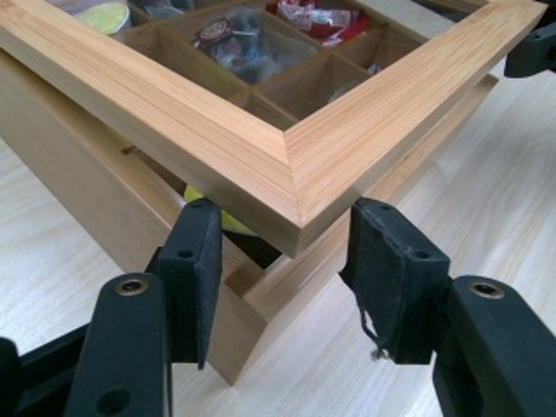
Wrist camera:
depth reading for pixel (186,47)	7.4 inches
pixel (409,275) distance from viewpoint	2.8 inches
pixel (492,42) depth	6.8 inches
pixel (16,212) distance from viewpoint	7.5 inches
closer one (pixel (388,362), pixel (358,28))	pixel (388,362)
